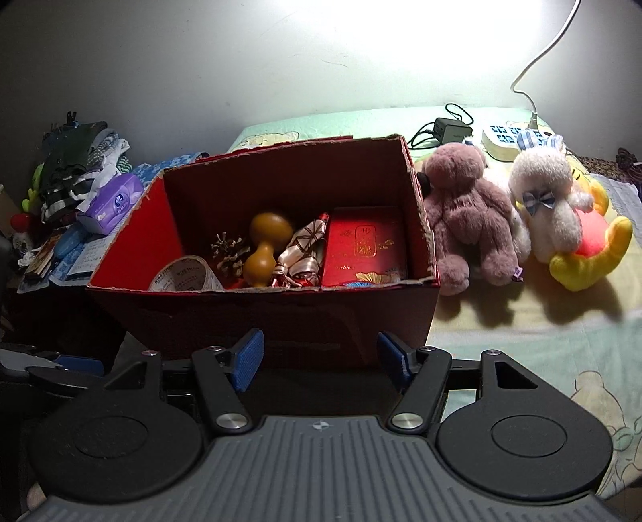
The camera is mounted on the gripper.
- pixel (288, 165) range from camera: 31.7 centimetres
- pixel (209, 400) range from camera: 6.3 centimetres
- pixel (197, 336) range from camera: 23.1 centimetres
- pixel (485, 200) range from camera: 26.2 centimetres
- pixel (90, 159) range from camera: 53.6 centimetres
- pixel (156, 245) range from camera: 31.9 centimetres
